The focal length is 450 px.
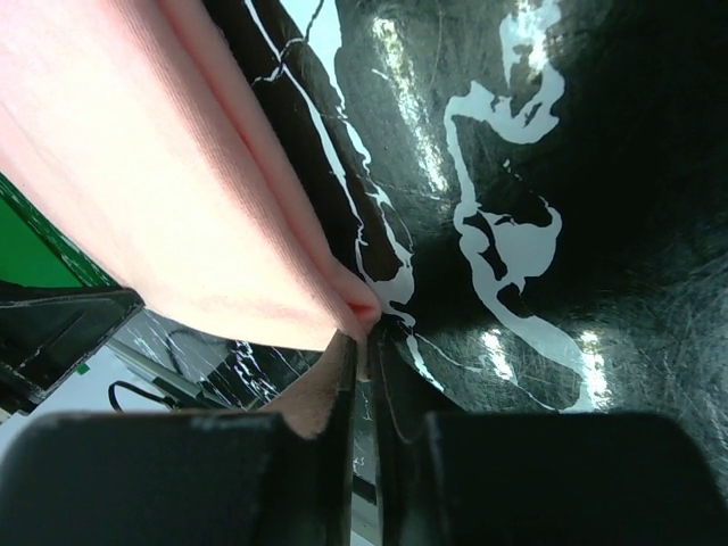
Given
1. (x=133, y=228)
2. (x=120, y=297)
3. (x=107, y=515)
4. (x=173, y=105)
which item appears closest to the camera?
(x=107, y=515)

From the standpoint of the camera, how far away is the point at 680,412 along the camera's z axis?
0.309ft

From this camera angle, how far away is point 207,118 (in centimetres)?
10.4

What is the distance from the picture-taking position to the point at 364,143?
0.321 feet

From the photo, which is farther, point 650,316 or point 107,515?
point 650,316

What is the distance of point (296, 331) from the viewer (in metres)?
0.160

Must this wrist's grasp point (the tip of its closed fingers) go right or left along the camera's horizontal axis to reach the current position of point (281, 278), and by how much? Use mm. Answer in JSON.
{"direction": "left", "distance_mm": 24}

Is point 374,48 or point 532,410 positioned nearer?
point 374,48

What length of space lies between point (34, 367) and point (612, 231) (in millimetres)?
323

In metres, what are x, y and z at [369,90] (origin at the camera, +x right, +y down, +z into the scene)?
(0.000, -0.037, 0.088)

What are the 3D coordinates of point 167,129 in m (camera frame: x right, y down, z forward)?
(-0.052, -0.038, 0.114)

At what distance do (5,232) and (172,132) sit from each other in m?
0.403

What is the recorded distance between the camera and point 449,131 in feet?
0.272

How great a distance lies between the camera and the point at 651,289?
0.079 metres

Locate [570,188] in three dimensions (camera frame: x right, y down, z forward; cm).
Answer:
(3.5, -1.5, 7.6)

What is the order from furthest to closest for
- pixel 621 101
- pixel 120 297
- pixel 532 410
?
pixel 120 297 → pixel 532 410 → pixel 621 101

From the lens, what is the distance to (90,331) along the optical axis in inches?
11.03

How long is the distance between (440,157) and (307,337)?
0.089 meters

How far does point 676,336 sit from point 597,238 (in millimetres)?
25

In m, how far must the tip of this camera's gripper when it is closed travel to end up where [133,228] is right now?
0.117

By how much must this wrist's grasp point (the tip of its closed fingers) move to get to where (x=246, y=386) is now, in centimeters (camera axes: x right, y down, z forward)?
(-8.6, 5.9, 17.1)

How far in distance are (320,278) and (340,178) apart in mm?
29

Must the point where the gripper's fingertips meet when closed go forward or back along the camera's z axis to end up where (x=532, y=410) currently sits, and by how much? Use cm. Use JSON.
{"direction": "back", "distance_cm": 2.3}

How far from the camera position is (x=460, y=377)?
13.8cm

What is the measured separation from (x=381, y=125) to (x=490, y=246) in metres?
0.034

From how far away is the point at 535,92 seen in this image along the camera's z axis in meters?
0.069

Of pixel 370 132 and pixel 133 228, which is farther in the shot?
pixel 133 228
